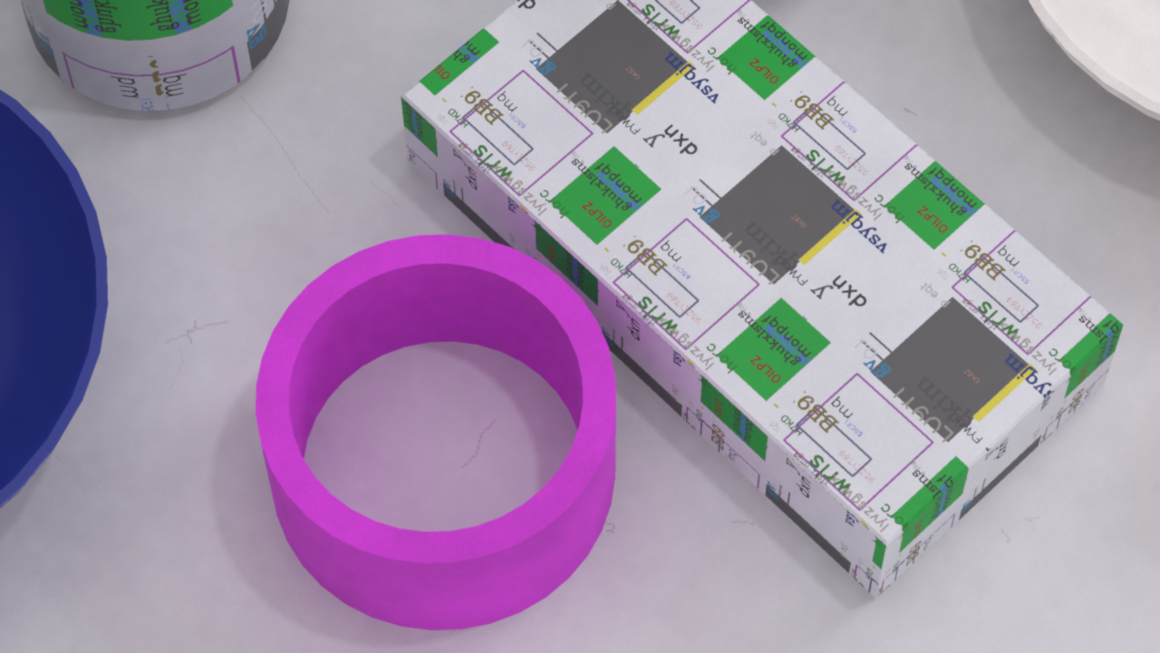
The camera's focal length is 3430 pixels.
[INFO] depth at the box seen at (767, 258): 36 inches
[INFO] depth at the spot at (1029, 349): 35 inches
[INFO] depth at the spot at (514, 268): 35 inches
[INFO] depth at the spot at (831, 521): 35 inches
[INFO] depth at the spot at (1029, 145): 38 inches
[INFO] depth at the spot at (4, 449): 36 inches
